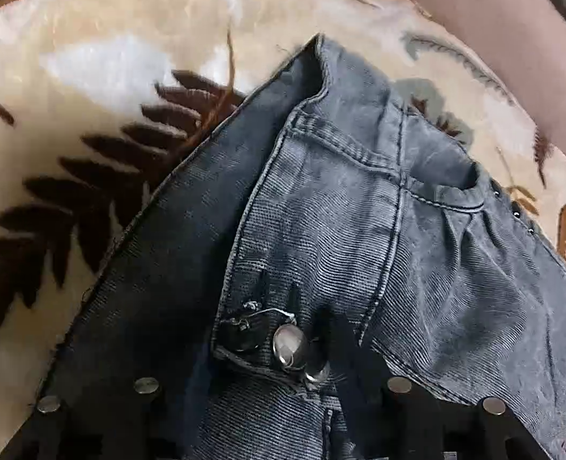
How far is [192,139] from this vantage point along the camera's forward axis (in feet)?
0.442

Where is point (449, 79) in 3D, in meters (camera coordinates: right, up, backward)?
(0.159, 0.143, -0.261)

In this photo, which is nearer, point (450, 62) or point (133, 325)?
point (133, 325)

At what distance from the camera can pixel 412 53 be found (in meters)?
0.248

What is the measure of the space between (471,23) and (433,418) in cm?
50.3

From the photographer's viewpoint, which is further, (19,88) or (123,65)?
(123,65)

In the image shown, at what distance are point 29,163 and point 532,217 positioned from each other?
361 millimetres

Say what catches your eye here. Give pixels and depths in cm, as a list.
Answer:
- cream leaf-print blanket [55, 98]: 8.9 cm
- metal button [288, 344]: 10.4 cm

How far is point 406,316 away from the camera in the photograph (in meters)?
0.129

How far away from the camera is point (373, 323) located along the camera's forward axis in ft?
0.399

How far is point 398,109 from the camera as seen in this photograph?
0.179 m

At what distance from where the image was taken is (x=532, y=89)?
0.365m

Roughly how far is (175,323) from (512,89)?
542mm

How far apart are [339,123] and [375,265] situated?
7.0 cm

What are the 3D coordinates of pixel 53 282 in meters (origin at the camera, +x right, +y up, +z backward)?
(-0.075, -0.017, -0.088)

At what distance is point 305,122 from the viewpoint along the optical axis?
0.473 ft

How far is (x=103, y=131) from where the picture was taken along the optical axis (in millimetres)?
107
